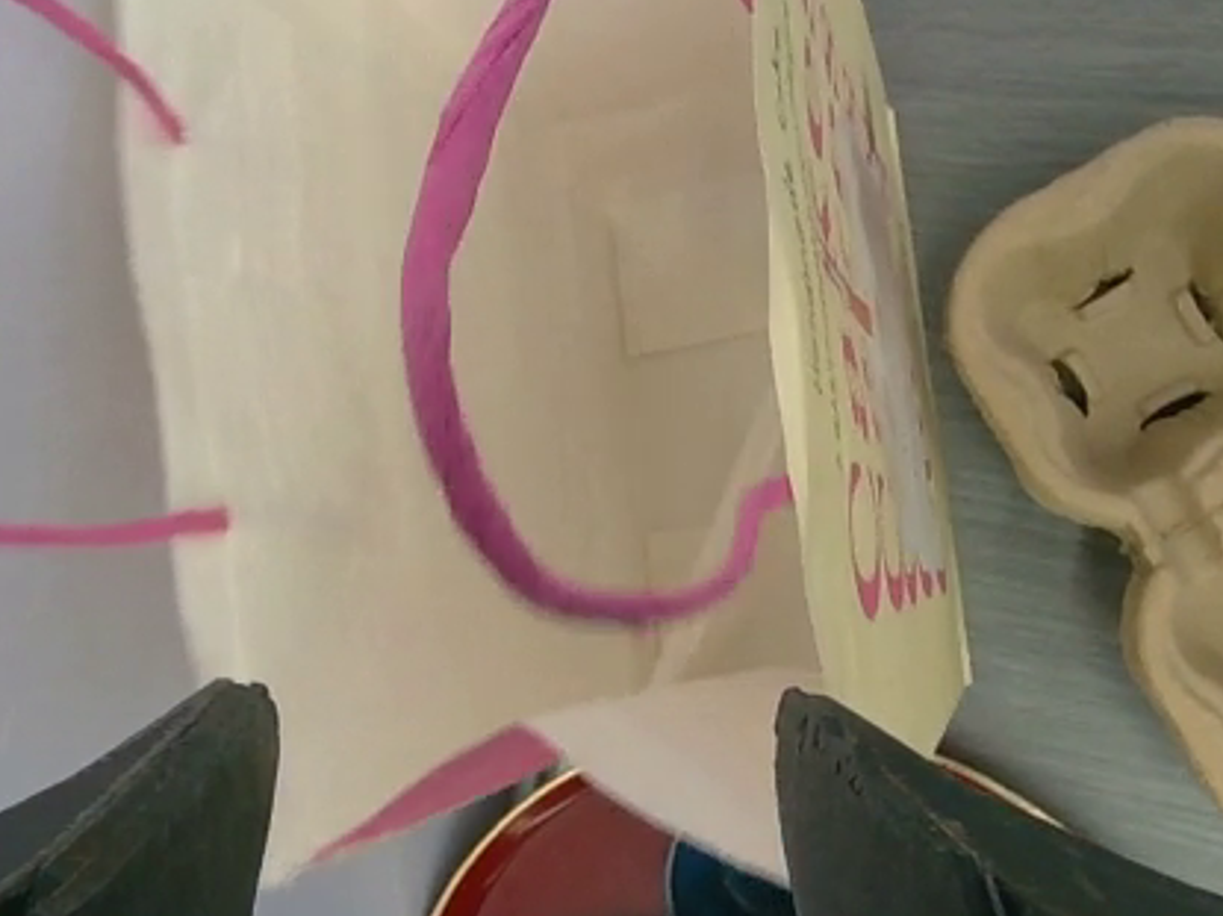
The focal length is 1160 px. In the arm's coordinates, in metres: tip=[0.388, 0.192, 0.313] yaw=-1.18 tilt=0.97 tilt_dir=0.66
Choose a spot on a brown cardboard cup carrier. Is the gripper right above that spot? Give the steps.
Brown cardboard cup carrier: pixel (1171, 322)
Going straight down, the gripper lands at: (813, 644)
Error right in the picture ~ 0.117 m
Error up in the picture ~ 0.104 m
Picture right, in the arm's axes = (cos(yaw), sin(yaw)) = (cos(-1.18), sin(-1.18)) = (0.381, -0.925)
Picture up, in the arm's axes = (-sin(yaw), cos(yaw)) = (0.925, 0.381)
Move = error right * picture right + error up * picture up = 0.117 * (0.381, -0.925) + 0.104 * (0.925, 0.381) = (0.141, -0.069) m
Target = tip + move = (0.388, 0.192) + (0.141, -0.069) = (0.529, 0.123) m
Length of the move = sqrt(0.141**2 + (-0.069)**2) = 0.157 m
Lined up (within 0.02 m)? 0.157 >= 0.02, so no
